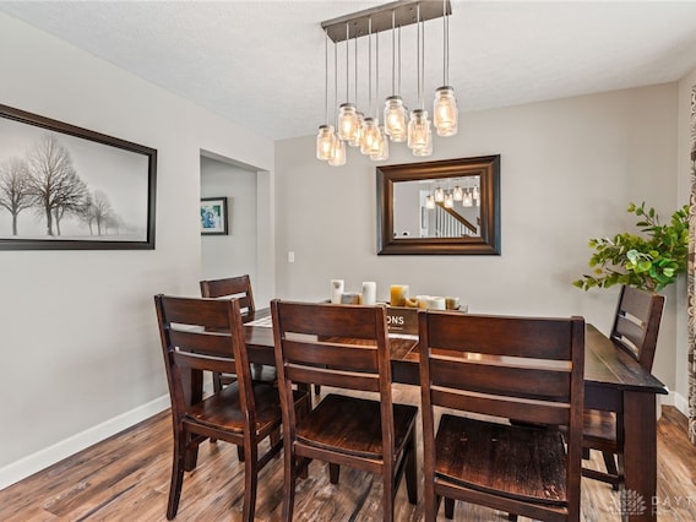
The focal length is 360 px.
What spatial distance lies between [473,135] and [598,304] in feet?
5.71

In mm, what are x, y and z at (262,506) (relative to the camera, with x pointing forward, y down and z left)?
(1689, 1138, 393)

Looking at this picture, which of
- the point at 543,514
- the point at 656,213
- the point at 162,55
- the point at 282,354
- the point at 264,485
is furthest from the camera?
the point at 656,213

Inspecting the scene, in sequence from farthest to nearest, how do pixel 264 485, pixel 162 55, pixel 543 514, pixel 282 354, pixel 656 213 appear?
1. pixel 656 213
2. pixel 162 55
3. pixel 264 485
4. pixel 282 354
5. pixel 543 514

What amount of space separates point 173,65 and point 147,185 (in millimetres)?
821

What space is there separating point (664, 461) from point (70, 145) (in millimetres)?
3837

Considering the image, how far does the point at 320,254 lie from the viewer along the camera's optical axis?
383 centimetres

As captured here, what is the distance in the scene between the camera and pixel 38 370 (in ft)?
6.67

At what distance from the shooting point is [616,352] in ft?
4.89

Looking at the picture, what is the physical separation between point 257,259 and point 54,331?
2151mm

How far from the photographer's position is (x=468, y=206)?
3.21 metres

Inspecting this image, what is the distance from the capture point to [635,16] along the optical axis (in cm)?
189

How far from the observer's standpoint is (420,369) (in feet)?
3.79

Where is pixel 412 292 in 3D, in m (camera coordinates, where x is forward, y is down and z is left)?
(3.45, 0.30, -0.61)

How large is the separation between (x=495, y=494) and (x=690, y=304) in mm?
1960

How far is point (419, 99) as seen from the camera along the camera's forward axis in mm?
2861

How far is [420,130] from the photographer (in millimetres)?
1792

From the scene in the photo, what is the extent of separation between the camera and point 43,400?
6.74ft

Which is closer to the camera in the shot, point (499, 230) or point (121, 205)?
point (121, 205)

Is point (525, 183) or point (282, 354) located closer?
point (282, 354)

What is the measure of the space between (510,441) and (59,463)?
2.40 metres

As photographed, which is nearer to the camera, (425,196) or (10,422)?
(10,422)

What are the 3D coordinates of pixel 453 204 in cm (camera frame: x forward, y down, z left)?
(326, -51, -96)
